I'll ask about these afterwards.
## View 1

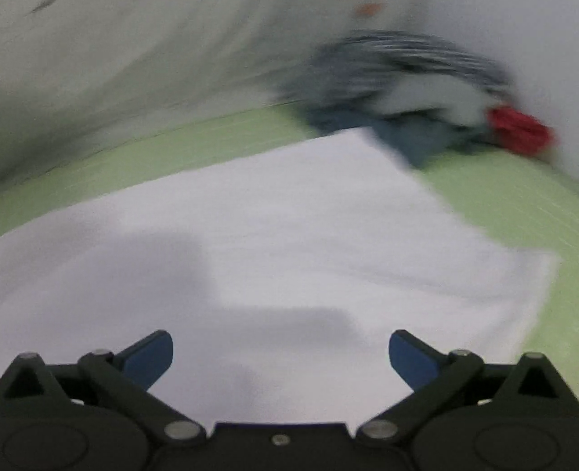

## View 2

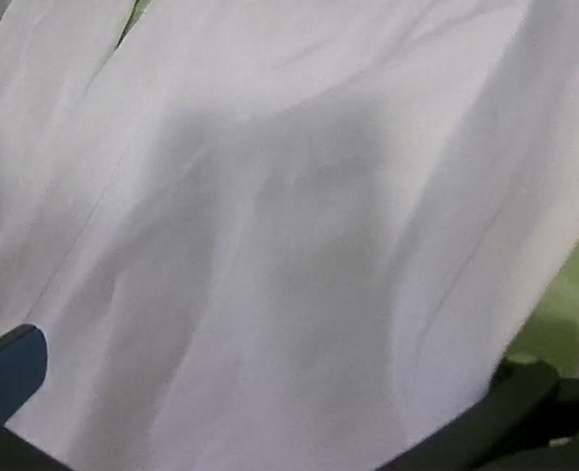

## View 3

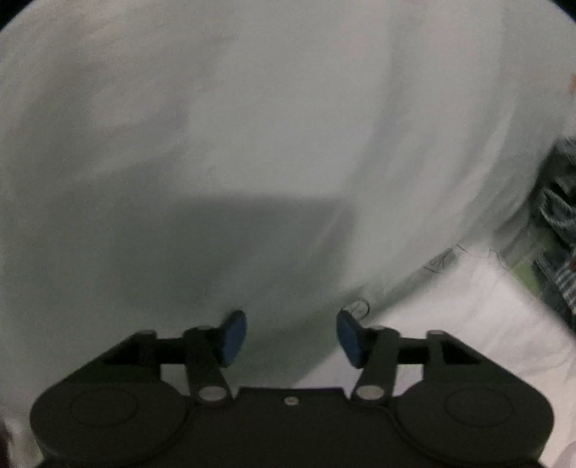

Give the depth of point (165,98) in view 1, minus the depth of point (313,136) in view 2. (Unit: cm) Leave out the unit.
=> 30.2
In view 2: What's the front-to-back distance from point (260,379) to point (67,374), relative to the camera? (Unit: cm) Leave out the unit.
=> 5.5
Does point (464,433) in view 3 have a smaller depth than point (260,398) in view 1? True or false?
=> true
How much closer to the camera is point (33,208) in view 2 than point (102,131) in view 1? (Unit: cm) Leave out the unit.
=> 15.3
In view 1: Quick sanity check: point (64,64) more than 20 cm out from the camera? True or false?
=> true
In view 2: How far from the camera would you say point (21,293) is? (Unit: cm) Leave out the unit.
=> 29.5
